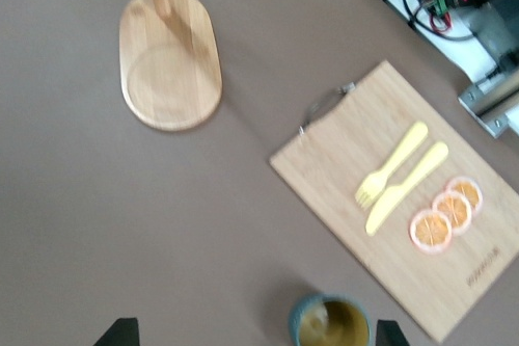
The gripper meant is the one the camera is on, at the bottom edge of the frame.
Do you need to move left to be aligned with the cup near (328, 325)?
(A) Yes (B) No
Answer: (B) No
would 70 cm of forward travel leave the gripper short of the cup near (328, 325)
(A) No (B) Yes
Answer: (A) No
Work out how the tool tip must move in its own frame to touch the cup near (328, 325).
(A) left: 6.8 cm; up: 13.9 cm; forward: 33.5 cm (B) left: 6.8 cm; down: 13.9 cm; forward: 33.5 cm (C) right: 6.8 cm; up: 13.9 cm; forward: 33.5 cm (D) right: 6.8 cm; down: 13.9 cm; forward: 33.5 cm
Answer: (D) right: 6.8 cm; down: 13.9 cm; forward: 33.5 cm
